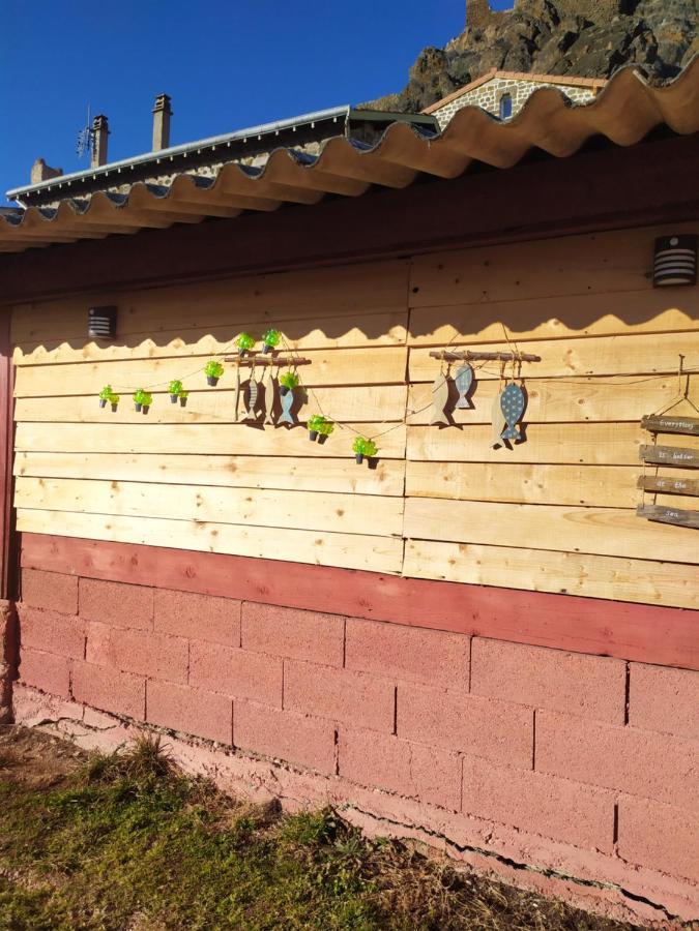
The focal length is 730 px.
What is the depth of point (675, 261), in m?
3.090
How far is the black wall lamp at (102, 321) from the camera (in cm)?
482.8
